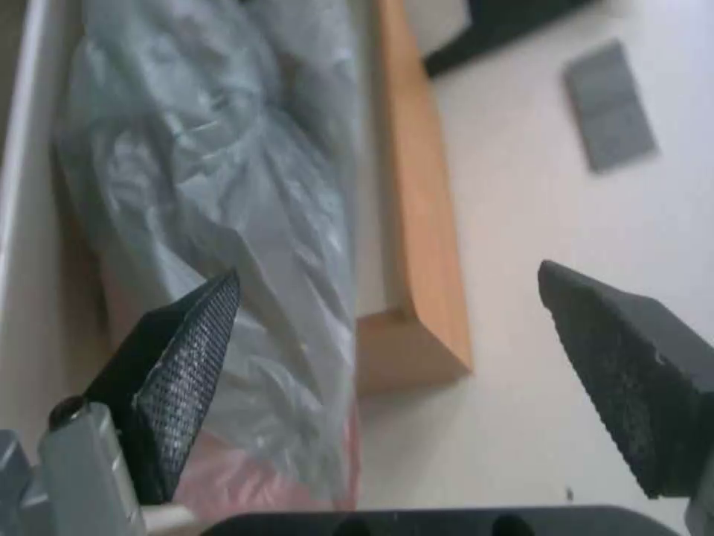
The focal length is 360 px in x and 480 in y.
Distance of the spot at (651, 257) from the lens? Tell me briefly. That's 15.8 inches.
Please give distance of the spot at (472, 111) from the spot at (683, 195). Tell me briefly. Somewhere around 10.8 inches.
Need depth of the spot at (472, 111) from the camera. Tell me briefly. The camera is 22.0 inches from the spot at (472, 111).
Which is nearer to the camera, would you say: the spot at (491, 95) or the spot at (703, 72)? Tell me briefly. The spot at (703, 72) is closer to the camera.
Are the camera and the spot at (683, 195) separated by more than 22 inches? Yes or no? No.
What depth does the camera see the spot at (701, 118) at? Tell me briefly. Close to 15.8 inches.
